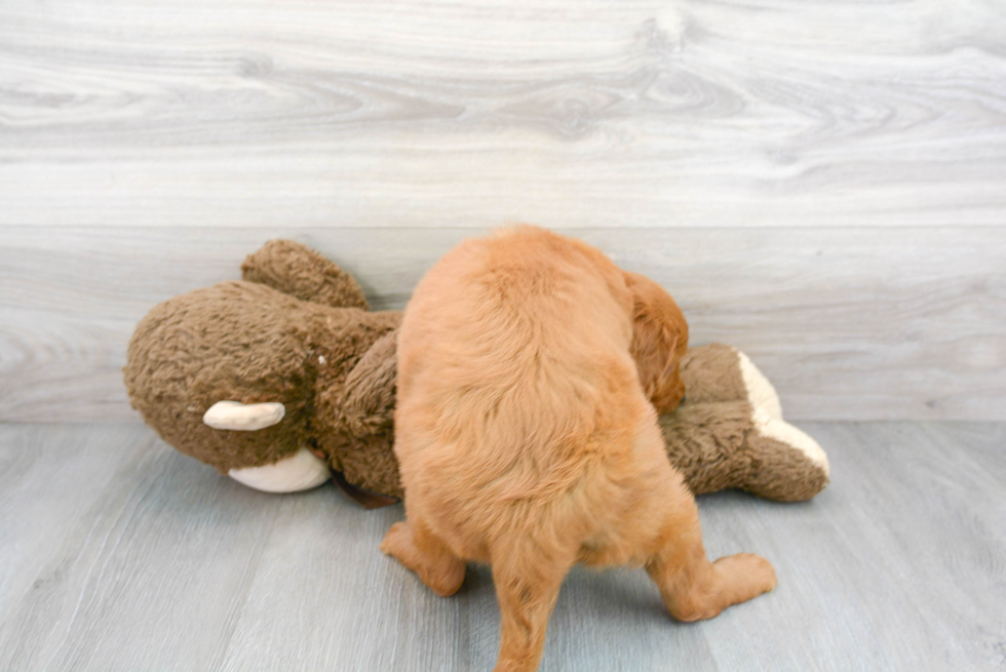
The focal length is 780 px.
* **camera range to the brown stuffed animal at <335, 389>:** 52.9 cm
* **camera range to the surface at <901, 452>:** 63.4 cm
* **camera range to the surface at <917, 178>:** 58.2 cm
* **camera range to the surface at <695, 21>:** 53.7 cm
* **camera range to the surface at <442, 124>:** 55.9 cm
